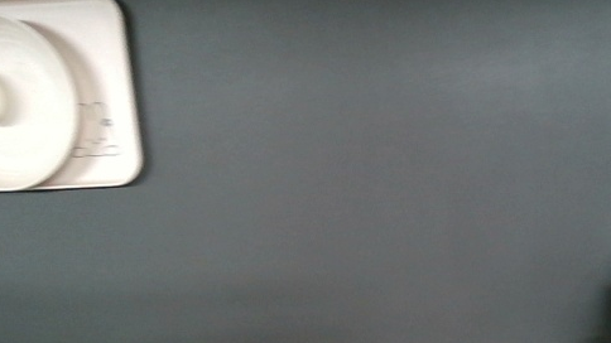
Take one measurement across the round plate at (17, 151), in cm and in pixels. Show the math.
Physical span ≈ 19.0 cm
Edges: (21, 23), (21, 188)
Span in pixels = 188 − 23 = 165 px
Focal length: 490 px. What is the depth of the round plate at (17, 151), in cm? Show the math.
Distance from the camera = focal length × physical span ÷ span in pixels = 490 × 19.0 ÷ 165 = 56.4 cm
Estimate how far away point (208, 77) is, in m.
0.562
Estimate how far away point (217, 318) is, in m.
0.620
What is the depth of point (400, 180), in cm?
57.6
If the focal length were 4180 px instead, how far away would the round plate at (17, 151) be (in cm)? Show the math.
Distance from the camera = focal length × physical span ÷ span in pixels = 4180 × 19.0 ÷ 165 = 481.3 cm
